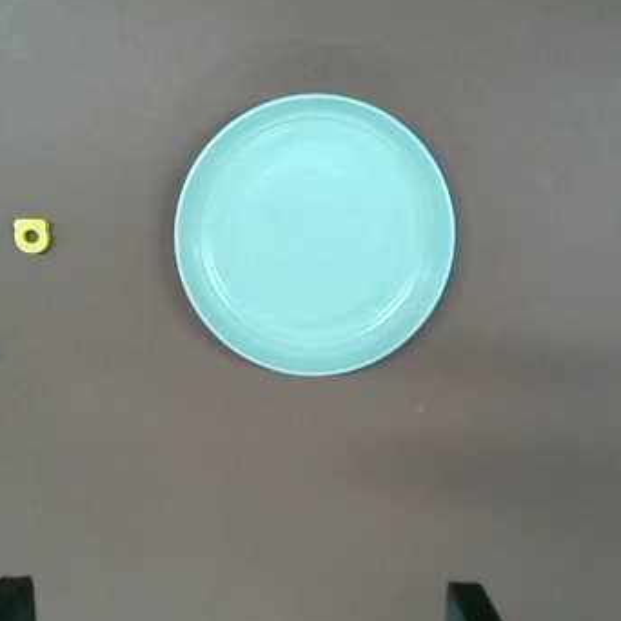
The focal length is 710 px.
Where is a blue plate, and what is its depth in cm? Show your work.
Pixel: (315, 213)
Edge pixels: (314, 95), (314, 374)
Span in the image = 374 - 95 = 279 px
Physical span ≈ 19.9 cm
Distance = focal length * physical span / span in the image = 710 * 19.9 / 279 = 50.6 cm
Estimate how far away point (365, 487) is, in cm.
57.0
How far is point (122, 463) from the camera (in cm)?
56.7
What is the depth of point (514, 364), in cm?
54.5
